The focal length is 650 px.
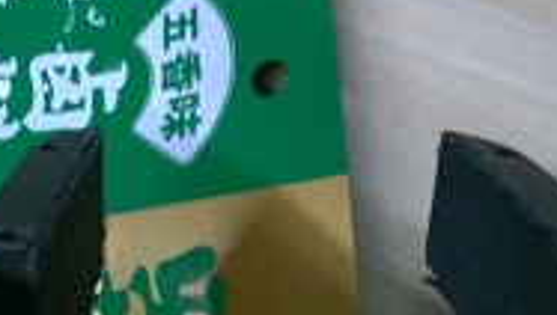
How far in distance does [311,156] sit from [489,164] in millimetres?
45

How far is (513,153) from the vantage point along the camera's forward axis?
3.59 inches

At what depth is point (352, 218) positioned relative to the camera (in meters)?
0.130

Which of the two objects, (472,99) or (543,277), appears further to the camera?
(472,99)

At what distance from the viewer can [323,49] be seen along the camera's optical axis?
0.436ft

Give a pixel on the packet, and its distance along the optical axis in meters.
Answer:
(19, 40), 0.148 meters

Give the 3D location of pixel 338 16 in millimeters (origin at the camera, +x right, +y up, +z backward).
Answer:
(13, 31, -144)

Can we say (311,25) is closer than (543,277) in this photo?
No

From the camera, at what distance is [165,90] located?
0.138 metres

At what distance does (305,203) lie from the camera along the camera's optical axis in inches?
4.90

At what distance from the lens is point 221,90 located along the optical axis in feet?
0.444

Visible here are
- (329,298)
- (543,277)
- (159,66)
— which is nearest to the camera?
(543,277)

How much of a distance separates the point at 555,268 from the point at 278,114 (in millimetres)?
68

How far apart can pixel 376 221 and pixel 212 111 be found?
0.040 meters

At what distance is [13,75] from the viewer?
14.5 centimetres

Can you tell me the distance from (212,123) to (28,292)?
2.85 inches

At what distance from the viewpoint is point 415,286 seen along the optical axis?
0.124 meters

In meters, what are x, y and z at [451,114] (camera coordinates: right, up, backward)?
(0.034, 0.009, -0.132)
